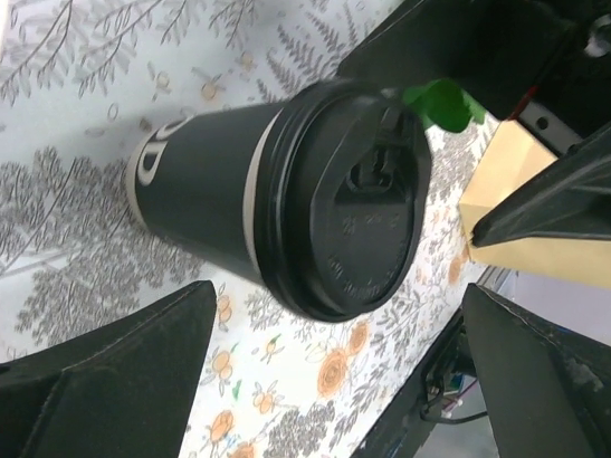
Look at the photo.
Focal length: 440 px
What's the takeout coffee's width? A rough figure will do. Answer in a sentence.

The breadth of the takeout coffee is about 0.07 metres.

Guess how far the black lid is from the lens. A rough figure will do. Answer in a sentence.

The black lid appears at a camera distance of 0.14 metres.

Please tell me the depth of the takeout coffee as seen from the camera. A rough figure will do. Answer in a sentence.

Along the camera's viewing axis, the takeout coffee is 0.13 metres out.

Estimate the physical length of the takeout coffee from the picture. A rough figure will do. Answer in a sentence.

Measured end to end, the takeout coffee is approximately 0.11 metres.

